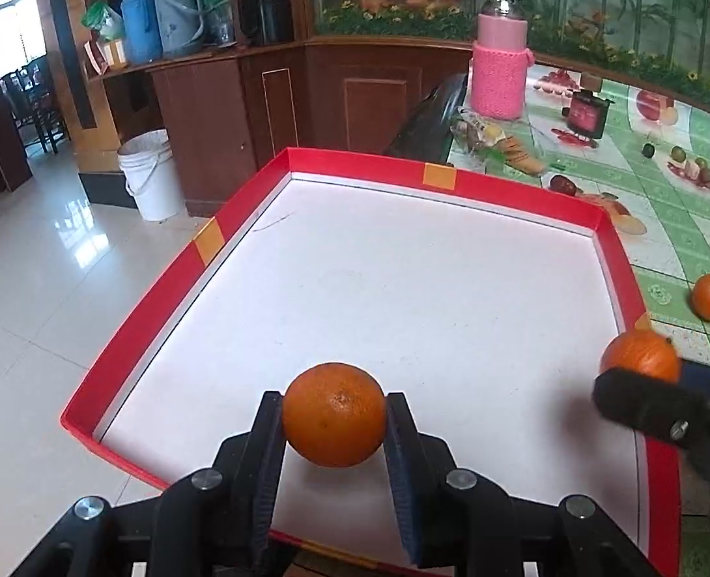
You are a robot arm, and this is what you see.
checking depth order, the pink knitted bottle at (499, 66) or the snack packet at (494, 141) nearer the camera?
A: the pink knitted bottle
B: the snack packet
B: the snack packet
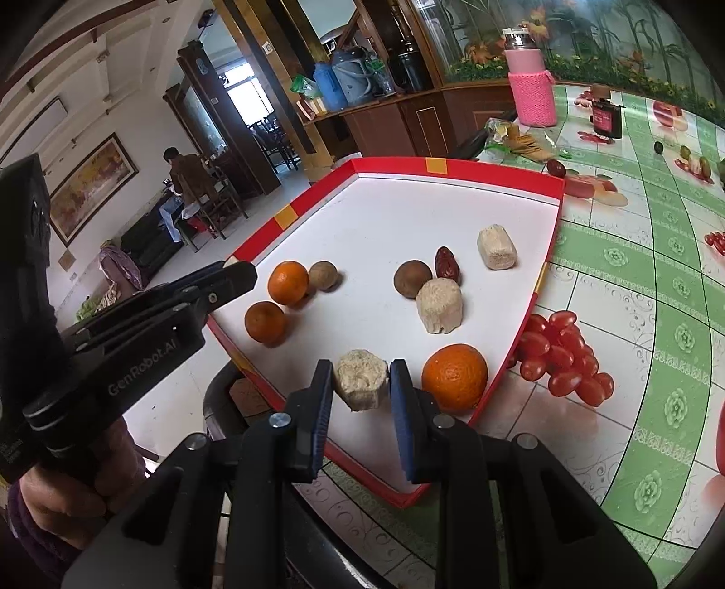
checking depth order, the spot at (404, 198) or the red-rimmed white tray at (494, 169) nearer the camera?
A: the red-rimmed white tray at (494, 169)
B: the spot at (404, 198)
A: the red-rimmed white tray at (494, 169)
